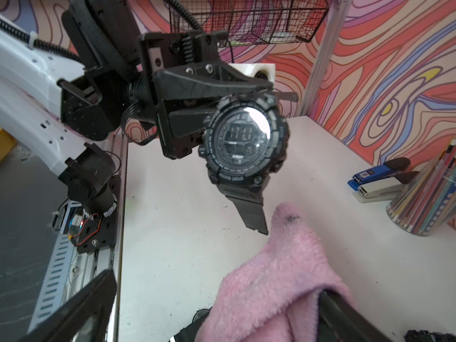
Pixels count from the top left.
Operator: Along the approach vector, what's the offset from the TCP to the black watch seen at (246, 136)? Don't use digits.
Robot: Five centimetres
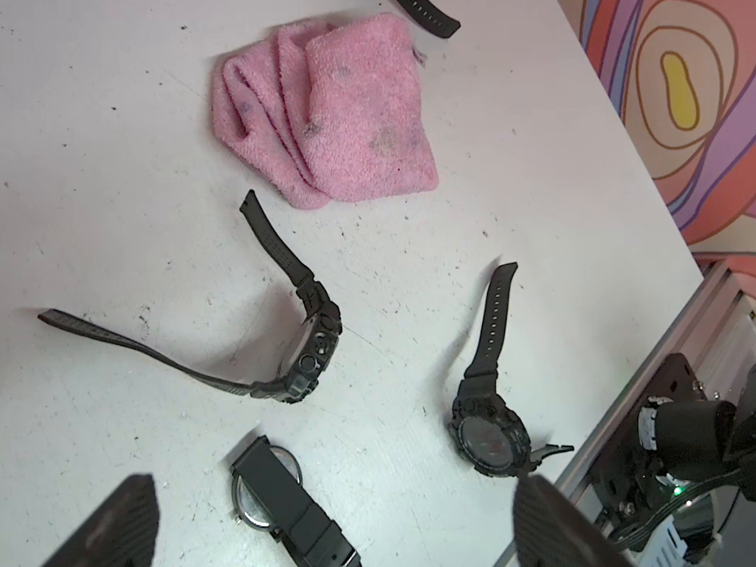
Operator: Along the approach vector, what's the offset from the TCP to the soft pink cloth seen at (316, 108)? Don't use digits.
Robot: Twenty-five centimetres
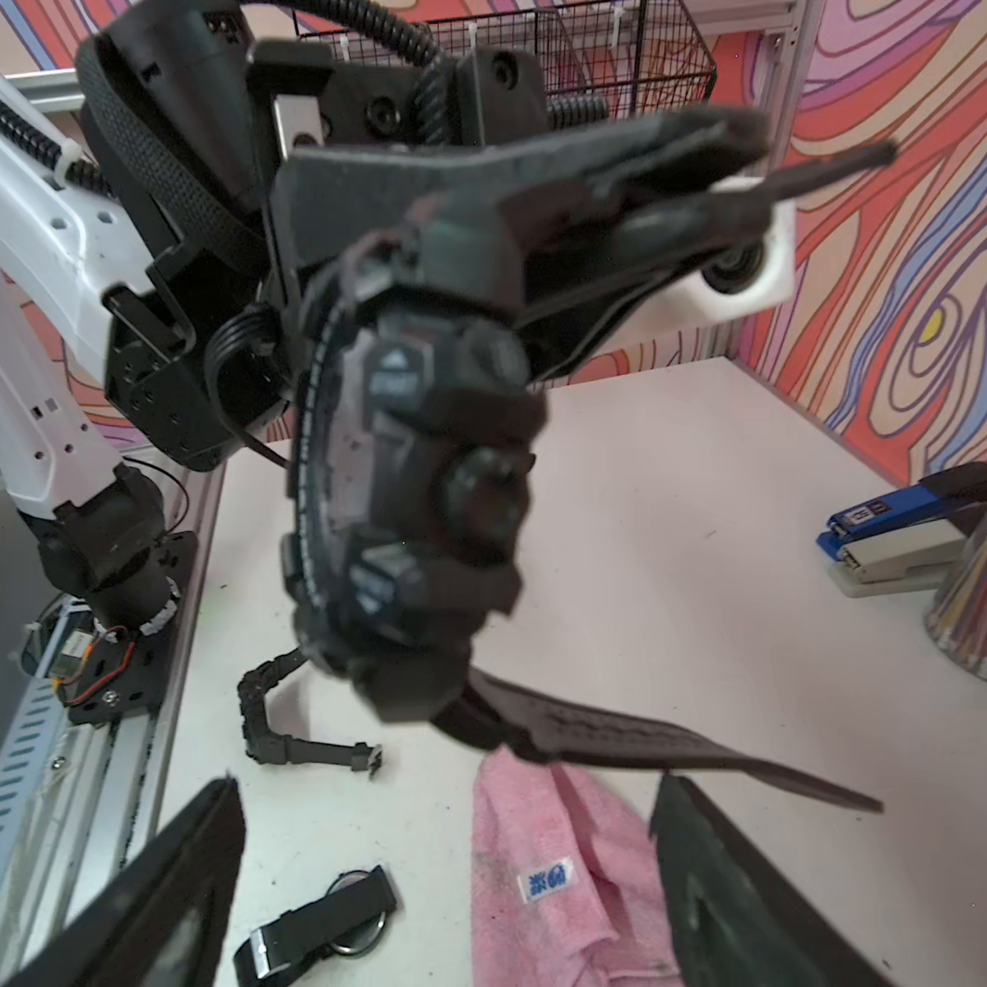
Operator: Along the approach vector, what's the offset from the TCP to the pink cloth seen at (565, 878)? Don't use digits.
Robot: Twelve centimetres
